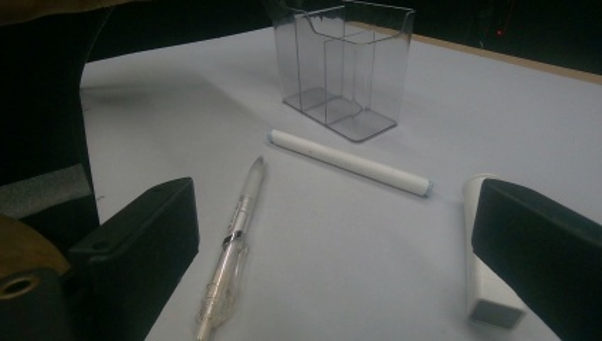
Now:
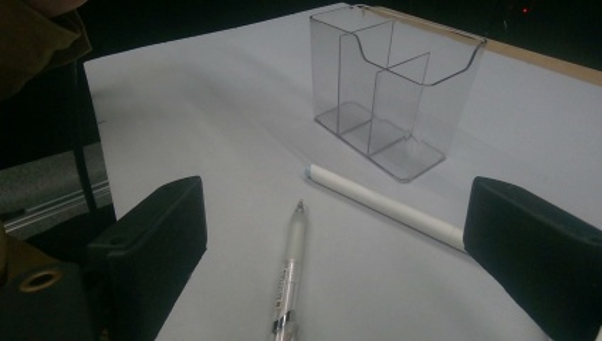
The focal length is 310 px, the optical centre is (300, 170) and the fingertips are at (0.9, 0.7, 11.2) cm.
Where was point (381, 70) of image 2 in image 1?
[328, 39]
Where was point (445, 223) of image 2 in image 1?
[387, 166]
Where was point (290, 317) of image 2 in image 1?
[240, 237]
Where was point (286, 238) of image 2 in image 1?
[244, 183]
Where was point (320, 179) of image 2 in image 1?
[279, 141]
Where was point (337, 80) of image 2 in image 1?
[296, 58]
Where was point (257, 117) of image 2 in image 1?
[231, 102]
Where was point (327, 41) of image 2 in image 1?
[287, 28]
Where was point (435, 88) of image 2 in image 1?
[371, 47]
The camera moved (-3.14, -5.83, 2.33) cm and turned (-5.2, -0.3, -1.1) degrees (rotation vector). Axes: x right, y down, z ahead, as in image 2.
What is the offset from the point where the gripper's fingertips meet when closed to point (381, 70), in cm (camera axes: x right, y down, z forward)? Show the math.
Same point in image 1: (328, 39)
Lens distortion: small
Without the rotation = (328, 39) rotated by (5.2, 0.3, 1.1) degrees = (334, 5)
Disparity in y = 5 - 70 = -65 px
Pixels from centre = 5 - 170 = -165 px
Depth = (focal length * move down - pixels from centre * move ahead) / disparity = (310 * (-5.83) - (-165) * 2.33) / (-65) = (-1807.3 - (-384.45)) / (-65) = -1422.85 / (-65) = 21.9 cm
Right of the camera = (x - centre x) * depth / focal length = (381 - 300) * 21.9 / 310 = 5.7 cm
Down from the camera = (y - centre y) * depth / focal length = (70 - 170) * 21.9 / 310 = -7.1 cm
From the fingertips = (right, down, depth) - fingertips = (5.7, -7.1, 21.9) - (0.9, 0.7, 11.2) = (4.8, -7.8, 10.7) cm
Between the fingers? no
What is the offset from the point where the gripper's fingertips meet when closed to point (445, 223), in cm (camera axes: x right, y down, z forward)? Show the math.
Same point in image 1: (387, 166)
Lens distortion: small
Without the rotation = (387, 166) rotated by (5.2, 0.3, 1.1) degrees = (390, 139)
Disparity in y = 139 - 223 = -84 px
Pixels from centre = 139 - 170 = -31 px
Depth = (focal length * move down - pixels from centre * move ahead) / disparity = (310 * (-5.83) - (-31) * 2.33) / (-84) = (-1807.3 - (-72.23)) / (-84) = -1735.07 / (-84) = 20.7 cm
Right of the camera = (x - centre x) * depth / focal length = (445 - 300) * 20.7 / 310 = 9.7 cm
Down from the camera = (y - centre y) * depth / focal length = (223 - 170) * 20.7 / 310 = 3.5 cm
From the fingertips = (right, down, depth) - fingertips = (9.7, 3.5, 20.7) - (0.9, 0.7, 11.2) = (8.8, 2.8, 9.5) cm
Between the fingers? no
